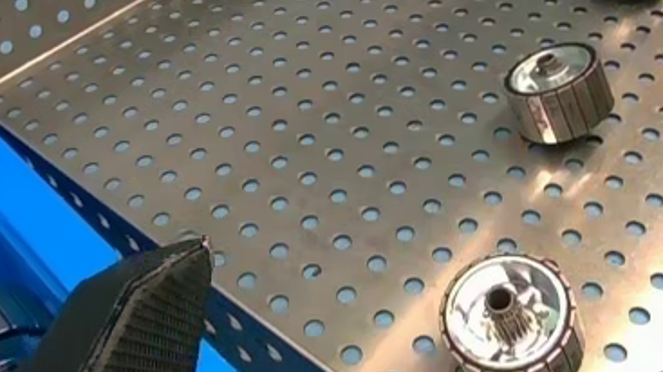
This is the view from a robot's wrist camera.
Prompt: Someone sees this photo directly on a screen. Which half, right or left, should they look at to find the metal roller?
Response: right

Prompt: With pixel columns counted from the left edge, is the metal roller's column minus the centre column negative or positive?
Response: positive

